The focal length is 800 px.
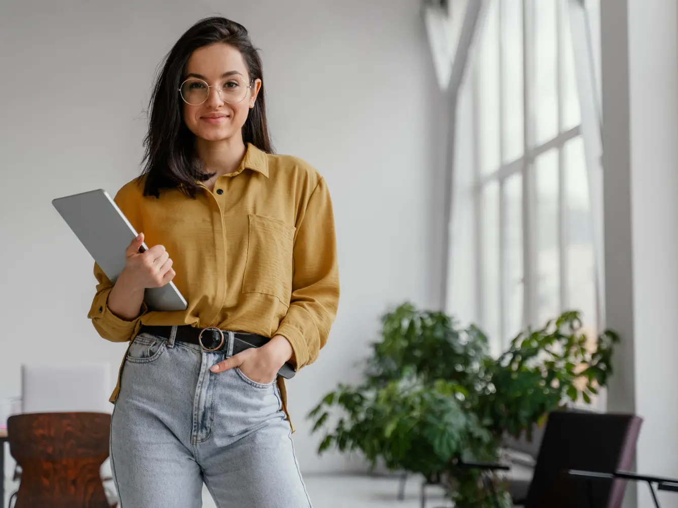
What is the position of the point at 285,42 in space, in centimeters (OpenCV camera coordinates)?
(-46, -181, 688)

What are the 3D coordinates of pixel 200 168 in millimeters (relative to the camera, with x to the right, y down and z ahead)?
(-241, -149, 1393)

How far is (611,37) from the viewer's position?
3.38 m

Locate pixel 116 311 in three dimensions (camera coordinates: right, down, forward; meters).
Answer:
(-0.37, 0.09, 1.32)

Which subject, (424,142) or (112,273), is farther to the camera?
(424,142)

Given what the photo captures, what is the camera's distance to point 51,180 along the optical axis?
6410 millimetres

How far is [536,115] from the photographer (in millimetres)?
5285

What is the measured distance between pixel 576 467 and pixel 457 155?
3986 millimetres

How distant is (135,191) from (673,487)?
1.79m

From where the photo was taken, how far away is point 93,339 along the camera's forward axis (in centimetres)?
636

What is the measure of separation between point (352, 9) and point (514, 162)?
2.28 meters

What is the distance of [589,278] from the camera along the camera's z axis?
446cm

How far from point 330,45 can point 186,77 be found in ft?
19.0

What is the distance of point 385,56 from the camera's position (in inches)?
278

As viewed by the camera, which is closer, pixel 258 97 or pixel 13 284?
pixel 258 97

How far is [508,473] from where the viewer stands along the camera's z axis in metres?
5.55

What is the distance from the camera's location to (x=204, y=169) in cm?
140

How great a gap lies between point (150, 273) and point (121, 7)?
6.04m

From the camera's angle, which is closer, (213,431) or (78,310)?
(213,431)

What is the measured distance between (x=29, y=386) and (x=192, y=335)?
339 cm

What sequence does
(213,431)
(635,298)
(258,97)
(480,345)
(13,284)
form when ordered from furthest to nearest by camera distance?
(13,284), (480,345), (635,298), (258,97), (213,431)

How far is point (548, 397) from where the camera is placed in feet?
11.3

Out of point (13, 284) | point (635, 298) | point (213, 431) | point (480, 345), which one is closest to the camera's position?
point (213, 431)
